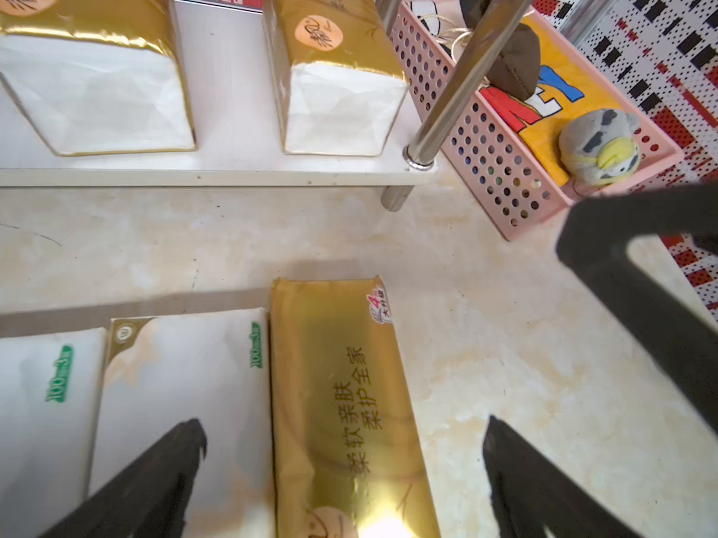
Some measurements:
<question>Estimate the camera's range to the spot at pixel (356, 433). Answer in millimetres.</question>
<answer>157</answer>
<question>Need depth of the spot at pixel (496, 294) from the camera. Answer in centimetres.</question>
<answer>33.1</answer>
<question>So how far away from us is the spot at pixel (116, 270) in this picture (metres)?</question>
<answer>0.224</answer>
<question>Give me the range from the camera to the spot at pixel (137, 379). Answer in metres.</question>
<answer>0.154</answer>
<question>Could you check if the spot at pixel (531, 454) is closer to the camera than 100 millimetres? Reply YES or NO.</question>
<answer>YES</answer>
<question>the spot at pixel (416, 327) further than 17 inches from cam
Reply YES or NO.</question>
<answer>NO</answer>
